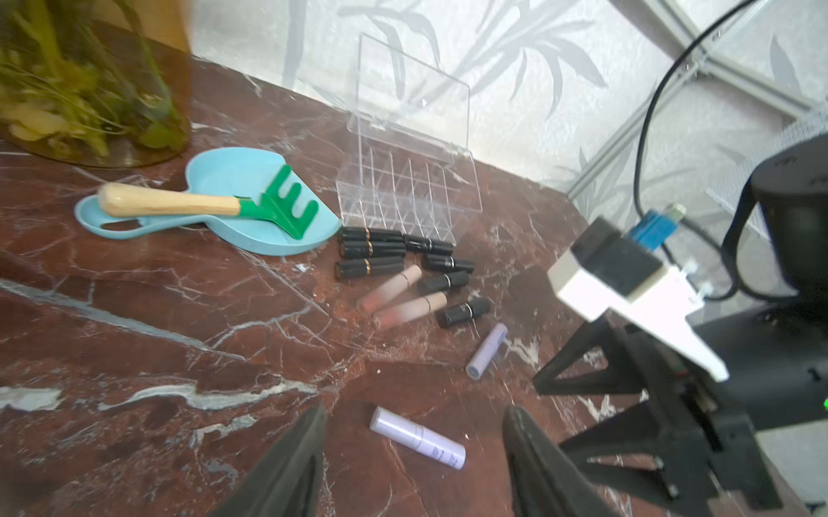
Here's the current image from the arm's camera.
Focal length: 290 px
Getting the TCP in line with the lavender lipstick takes 0.5cm right and 13.8cm down.
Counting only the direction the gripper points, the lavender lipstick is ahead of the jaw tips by 8.4cm.
